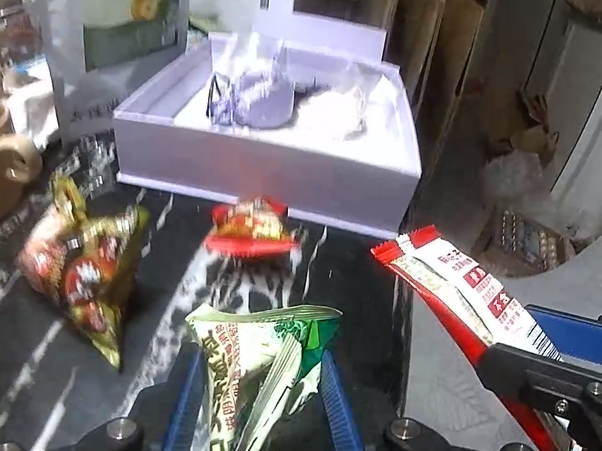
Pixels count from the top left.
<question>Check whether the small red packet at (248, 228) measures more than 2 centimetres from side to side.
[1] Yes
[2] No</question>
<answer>1</answer>
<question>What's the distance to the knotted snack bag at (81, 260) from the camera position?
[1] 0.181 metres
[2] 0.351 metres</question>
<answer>1</answer>
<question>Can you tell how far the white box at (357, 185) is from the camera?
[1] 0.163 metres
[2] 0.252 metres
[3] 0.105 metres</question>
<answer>2</answer>
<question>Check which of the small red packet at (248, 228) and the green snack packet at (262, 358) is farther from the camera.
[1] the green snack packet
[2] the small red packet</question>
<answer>2</answer>
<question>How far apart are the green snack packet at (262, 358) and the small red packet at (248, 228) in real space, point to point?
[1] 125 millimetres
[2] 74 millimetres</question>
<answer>1</answer>
